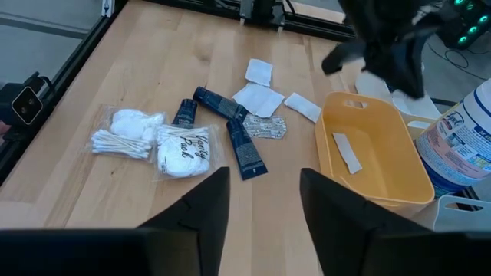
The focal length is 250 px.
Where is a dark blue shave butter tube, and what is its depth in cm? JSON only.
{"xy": [253, 169], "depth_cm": 40.0}
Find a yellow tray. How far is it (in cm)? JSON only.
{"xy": [391, 181], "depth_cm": 42.3}
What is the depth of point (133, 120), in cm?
38.5
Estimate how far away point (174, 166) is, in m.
0.352
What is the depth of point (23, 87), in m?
0.346
